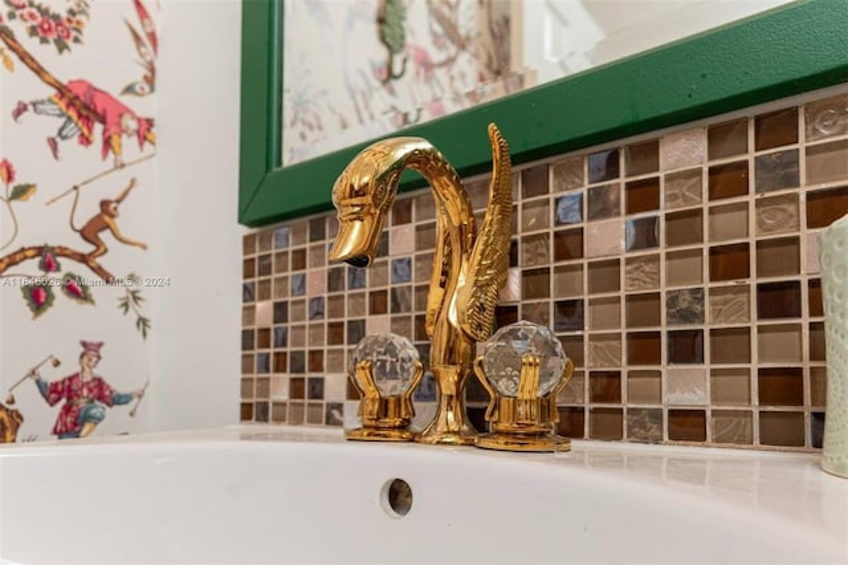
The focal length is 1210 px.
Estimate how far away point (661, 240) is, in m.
0.778
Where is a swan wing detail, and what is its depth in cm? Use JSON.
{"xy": [488, 248], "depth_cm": 78.9}
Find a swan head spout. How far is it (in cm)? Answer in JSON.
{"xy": [366, 202], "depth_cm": 72.8}
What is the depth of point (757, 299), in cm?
73.5
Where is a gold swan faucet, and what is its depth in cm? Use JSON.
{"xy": [452, 259], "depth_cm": 80.5}
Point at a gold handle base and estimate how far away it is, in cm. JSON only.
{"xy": [522, 442], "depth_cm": 73.0}
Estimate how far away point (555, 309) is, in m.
0.827
